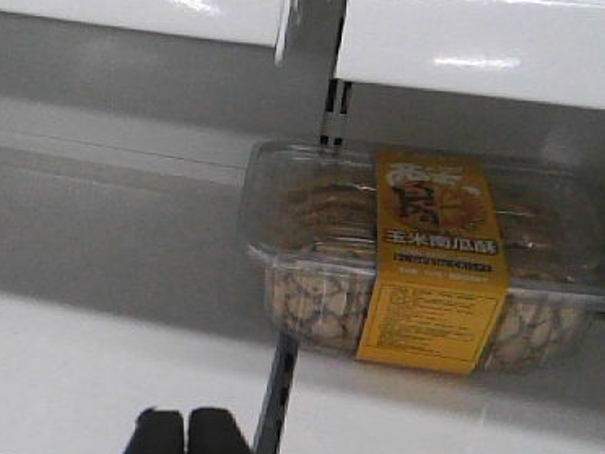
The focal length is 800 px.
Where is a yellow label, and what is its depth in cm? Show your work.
Location: (441, 283)
Endpoints: (378, 256), (506, 269)
Size in pixels = √((506 - 378)² + (269 - 256)²) = 129 px
Physical size ≈ 7.2 cm
Distance from the camera = focal length × physical size / size in pixels = 800 × 7.2 / 129 = 44.7 cm
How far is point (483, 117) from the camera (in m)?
0.621
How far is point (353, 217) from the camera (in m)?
0.513
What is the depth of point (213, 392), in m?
0.509
